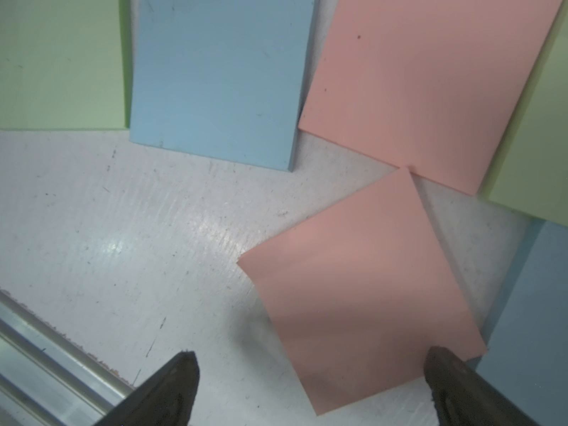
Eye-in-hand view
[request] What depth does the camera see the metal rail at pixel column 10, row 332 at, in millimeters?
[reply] Close to 139 mm.
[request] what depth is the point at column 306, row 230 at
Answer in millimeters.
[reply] The camera is 104 mm from the point at column 306, row 230.
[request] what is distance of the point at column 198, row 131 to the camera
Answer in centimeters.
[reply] Estimated at 10.9 cm.
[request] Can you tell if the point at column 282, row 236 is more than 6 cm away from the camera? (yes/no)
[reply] Yes.
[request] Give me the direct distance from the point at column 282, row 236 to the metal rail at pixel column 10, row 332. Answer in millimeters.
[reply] Estimated: 168 mm.
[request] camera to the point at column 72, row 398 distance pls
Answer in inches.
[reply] 5.2 in or so.
